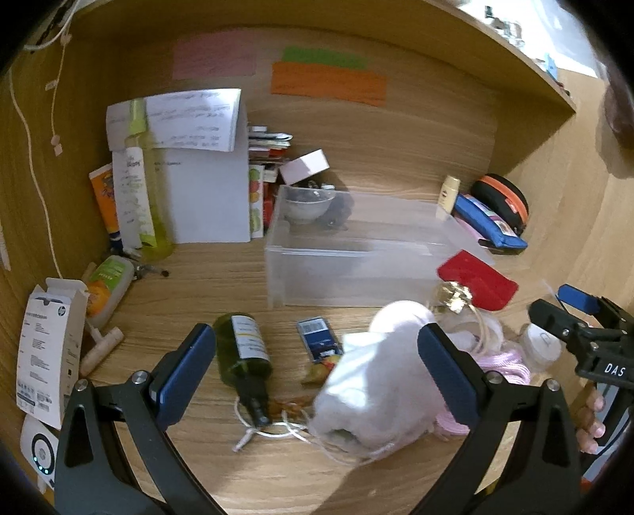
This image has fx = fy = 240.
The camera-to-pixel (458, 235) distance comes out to 30.4 centimeters.
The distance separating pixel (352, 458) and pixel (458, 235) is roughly 30.2 centimeters.
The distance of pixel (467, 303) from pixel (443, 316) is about 2.5 centimeters.
